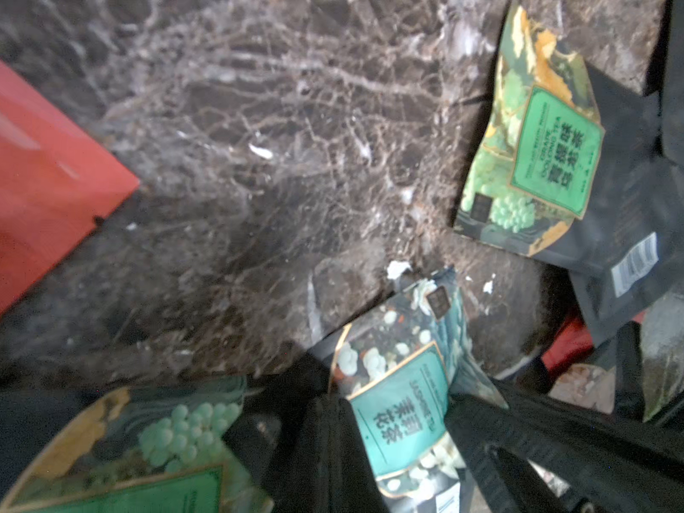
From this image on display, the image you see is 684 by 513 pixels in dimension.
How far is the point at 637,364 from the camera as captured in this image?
167mm

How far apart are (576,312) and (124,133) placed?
7.78 inches

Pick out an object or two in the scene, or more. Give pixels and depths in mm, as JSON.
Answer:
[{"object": "teal bag", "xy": [416, 346], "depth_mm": 99}]

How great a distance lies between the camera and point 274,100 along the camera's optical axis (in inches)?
2.90

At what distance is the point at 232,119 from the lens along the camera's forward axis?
7.0 cm

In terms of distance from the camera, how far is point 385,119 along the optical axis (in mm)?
89

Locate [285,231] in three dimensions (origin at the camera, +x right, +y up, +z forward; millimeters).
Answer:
(-16, 7, 82)

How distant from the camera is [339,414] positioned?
0.278 feet

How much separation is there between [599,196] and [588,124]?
31 mm

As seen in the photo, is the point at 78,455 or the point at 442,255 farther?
the point at 442,255

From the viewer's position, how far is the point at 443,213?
107 mm

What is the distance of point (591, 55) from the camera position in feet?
0.422

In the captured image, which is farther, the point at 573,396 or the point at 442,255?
the point at 573,396

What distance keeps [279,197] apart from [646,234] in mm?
186

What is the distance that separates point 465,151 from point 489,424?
86mm

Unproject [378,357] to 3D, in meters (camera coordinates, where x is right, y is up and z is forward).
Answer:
(0.012, -0.031, 0.096)

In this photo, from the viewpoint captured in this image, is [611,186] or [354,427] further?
[611,186]

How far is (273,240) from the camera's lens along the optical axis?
0.081m
